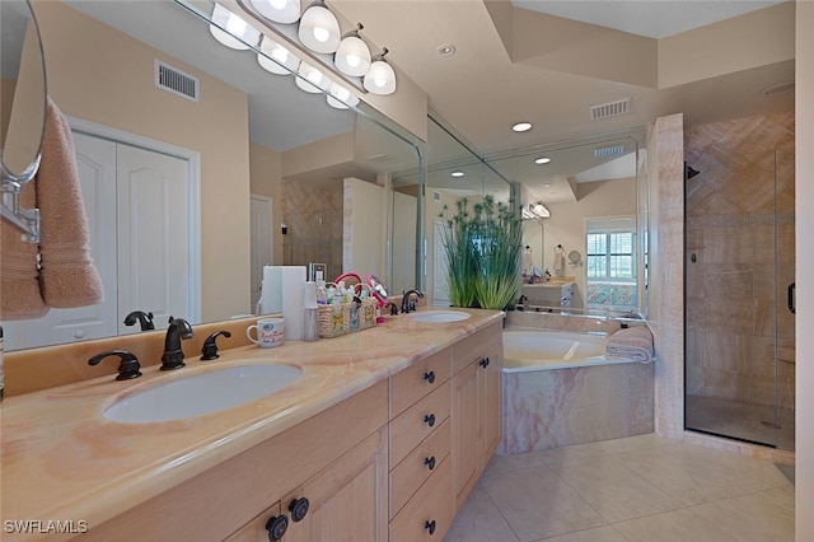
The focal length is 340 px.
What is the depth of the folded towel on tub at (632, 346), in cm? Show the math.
Opposite edges: (605, 345), (653, 345)
True span ~ 33.9 cm
Span in pixels = 653 - 605 = 48 px
Distance from the camera = focal length * true span / span in pixels = 340 * 33.9 / 48 = 240.1 cm
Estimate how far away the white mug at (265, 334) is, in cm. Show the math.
Opposite edges: (245, 332), (284, 332)
True span ~ 13.1 cm
Span in pixels = 284 - 245 = 39 px
Distance from the camera = focal length * true span / span in pixels = 340 * 13.1 / 39 = 114.2 cm
